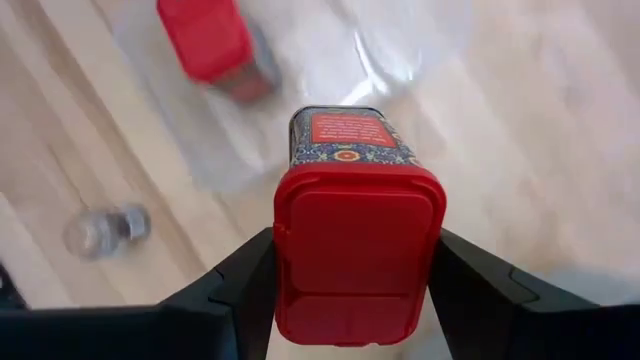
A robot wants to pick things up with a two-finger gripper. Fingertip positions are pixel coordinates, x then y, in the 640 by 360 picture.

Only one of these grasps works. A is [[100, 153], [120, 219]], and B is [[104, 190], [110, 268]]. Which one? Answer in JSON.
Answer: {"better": "B", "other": "finger_hits_object"}

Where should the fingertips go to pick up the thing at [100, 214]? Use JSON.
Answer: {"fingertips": [[101, 197], [121, 263]]}

